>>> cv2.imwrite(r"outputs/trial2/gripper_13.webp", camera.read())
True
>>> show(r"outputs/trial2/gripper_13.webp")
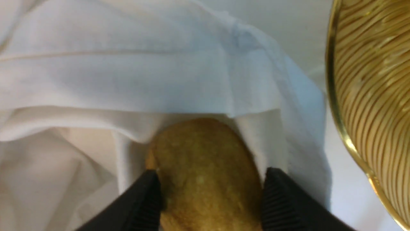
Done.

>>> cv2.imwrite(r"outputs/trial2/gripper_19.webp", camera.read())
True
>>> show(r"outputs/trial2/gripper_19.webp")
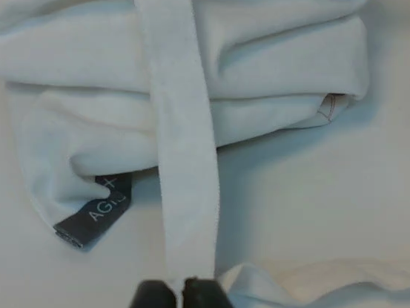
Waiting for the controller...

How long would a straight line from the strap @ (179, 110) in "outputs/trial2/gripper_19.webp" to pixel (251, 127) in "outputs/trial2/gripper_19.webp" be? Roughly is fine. 5 cm.
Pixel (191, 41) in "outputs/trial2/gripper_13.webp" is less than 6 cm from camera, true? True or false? False.
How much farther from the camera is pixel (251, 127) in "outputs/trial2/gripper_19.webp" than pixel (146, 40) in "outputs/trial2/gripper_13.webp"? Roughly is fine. 18 cm.
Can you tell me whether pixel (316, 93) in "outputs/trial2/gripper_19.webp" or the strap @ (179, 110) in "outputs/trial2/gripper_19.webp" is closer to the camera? The strap @ (179, 110) in "outputs/trial2/gripper_19.webp".
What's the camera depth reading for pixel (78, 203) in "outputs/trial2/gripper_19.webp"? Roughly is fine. 31 cm.
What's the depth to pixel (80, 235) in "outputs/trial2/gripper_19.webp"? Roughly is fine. 30 cm.
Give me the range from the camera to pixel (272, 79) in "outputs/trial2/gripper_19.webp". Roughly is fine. 31 cm.
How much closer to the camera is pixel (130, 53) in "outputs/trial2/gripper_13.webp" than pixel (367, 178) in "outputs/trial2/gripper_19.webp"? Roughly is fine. 19 cm.
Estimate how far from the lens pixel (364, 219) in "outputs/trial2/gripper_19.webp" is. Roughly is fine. 31 cm.
